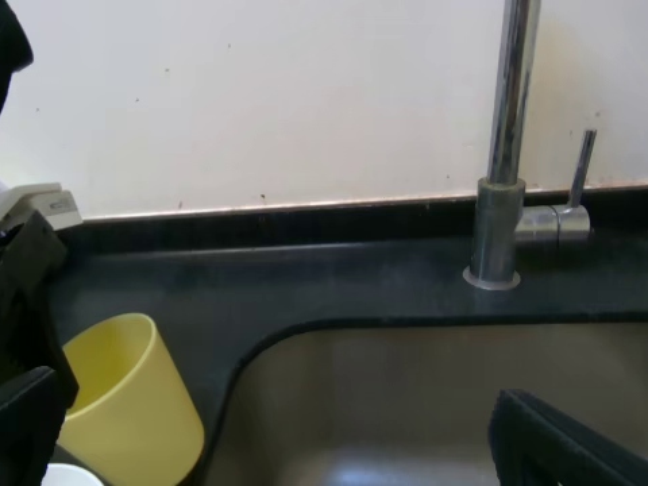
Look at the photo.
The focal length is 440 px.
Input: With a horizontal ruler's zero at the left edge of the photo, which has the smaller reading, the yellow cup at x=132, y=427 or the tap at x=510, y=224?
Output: The yellow cup.
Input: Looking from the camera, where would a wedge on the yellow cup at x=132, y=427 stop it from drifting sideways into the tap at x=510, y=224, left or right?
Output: Right.
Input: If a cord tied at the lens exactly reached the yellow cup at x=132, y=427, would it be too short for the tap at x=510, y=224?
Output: Yes.
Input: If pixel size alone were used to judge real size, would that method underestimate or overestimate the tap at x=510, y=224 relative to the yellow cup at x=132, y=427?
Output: Underestimate.
